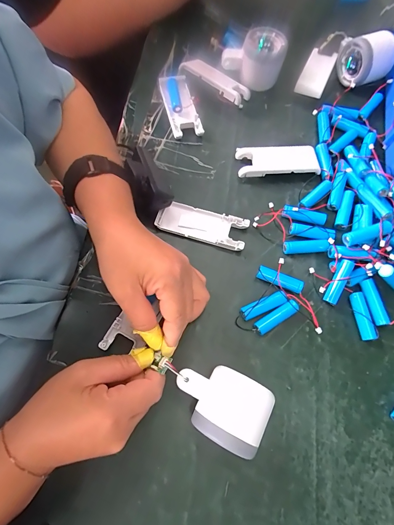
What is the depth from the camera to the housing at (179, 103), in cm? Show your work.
Edges: (180, 75), (199, 137)
Physical span across the line of sight ~ 9.0 cm
Span in pixels = sqrt((199 - 180)**2 + (137 - 75)**2) = 65 px
Focal length ~ 280 px
Distance = focal length * physical span / span in pixels = 280 * 9.0 / 65 = 38.8 cm
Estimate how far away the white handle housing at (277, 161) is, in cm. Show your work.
Edges: (236, 159), (316, 156)
Physical span across the line of sight ~ 10.3 cm
Span in pixels = sqrt((316 - 236)**2 + (159 - 156)**2) = 80 px
Distance = focal length * physical span / span in pixels = 280 * 10.3 / 80 = 36.0 cm
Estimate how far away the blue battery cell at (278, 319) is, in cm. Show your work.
Edges: (257, 330), (297, 303)
Physical span across the line of sight ~ 5.2 cm
Span in pixels = sqrt((297 - 257)**2 + (330 - 303)**2) = 48 px
Distance = focal length * physical span / span in pixels = 280 * 5.2 / 48 = 30.3 cm
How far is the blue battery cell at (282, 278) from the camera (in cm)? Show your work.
Edges: (257, 271), (302, 289)
Physical span across the line of sight ~ 5.4 cm
Span in pixels = sqrt((302 - 257)**2 + (289 - 271)**2) = 48 px
Distance = focal length * physical span / span in pixels = 280 * 5.4 / 48 = 31.5 cm
